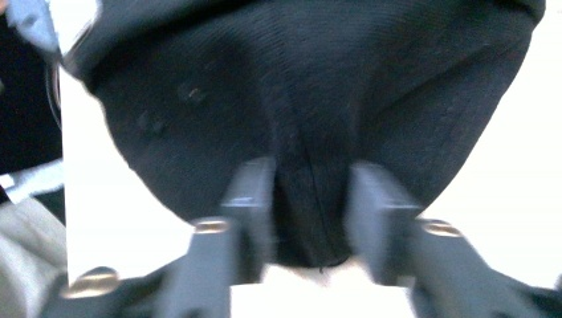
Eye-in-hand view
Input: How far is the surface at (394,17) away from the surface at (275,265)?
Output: Approx. 4.6 in
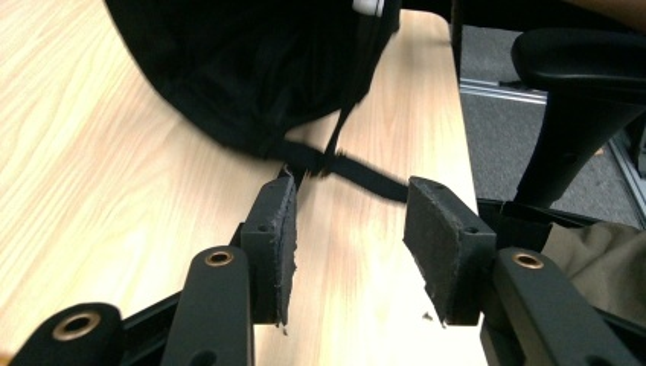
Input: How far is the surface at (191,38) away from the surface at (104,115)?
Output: Approx. 4.0 in
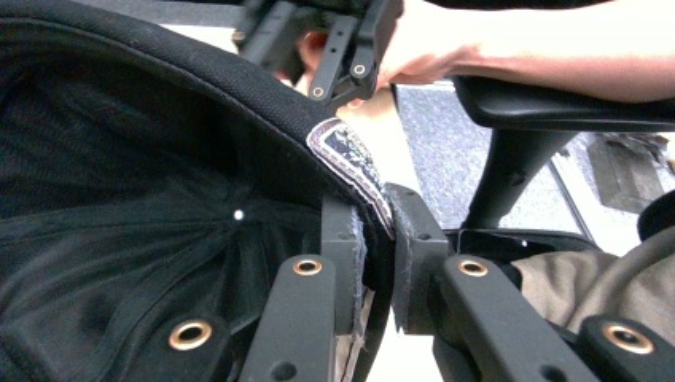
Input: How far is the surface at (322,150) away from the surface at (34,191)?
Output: Approx. 6.5 in
